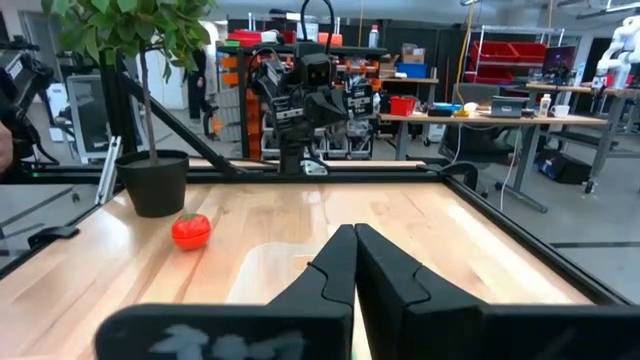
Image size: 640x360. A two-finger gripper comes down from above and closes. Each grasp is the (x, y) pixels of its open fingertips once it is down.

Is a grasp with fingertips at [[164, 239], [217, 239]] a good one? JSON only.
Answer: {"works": true}

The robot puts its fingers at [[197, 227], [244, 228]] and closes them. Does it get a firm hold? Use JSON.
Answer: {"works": false, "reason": "slips"}

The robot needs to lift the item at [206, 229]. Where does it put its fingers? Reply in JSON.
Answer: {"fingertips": [[166, 238], [217, 239]]}

